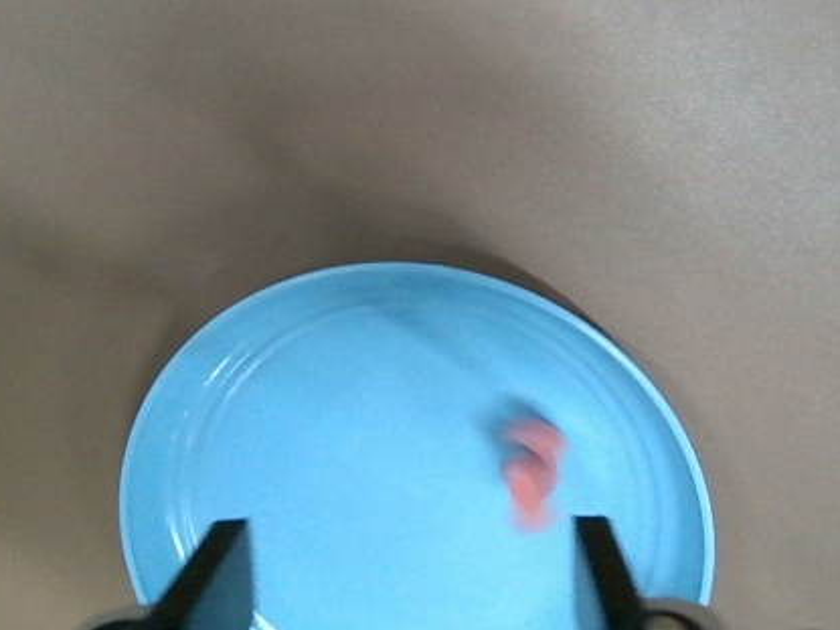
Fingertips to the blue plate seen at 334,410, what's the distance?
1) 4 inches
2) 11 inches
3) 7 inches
1) 4 inches
